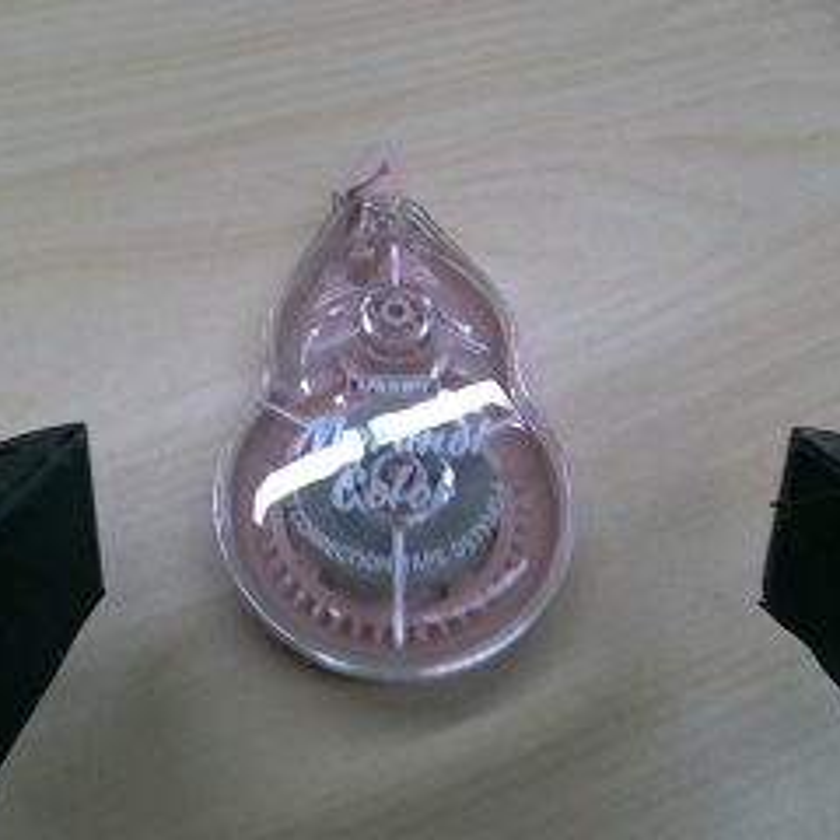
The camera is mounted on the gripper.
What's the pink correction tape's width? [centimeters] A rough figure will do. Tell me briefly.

About 5 centimetres across.

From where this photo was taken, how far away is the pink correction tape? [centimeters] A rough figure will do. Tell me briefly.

Estimated at 11 centimetres.

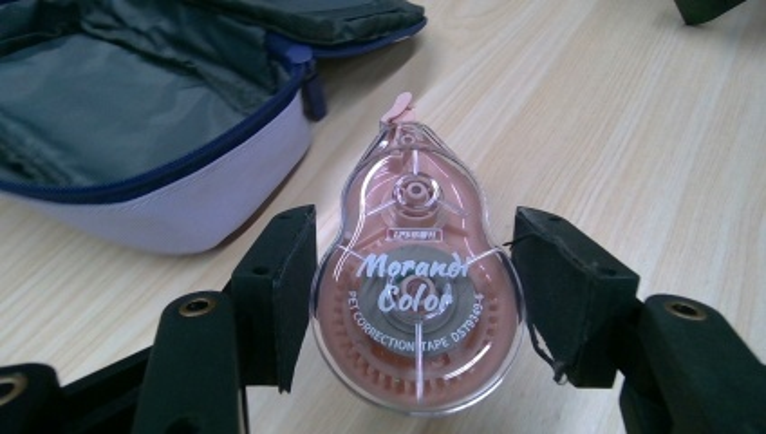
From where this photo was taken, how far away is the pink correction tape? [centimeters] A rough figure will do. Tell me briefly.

Estimated at 8 centimetres.

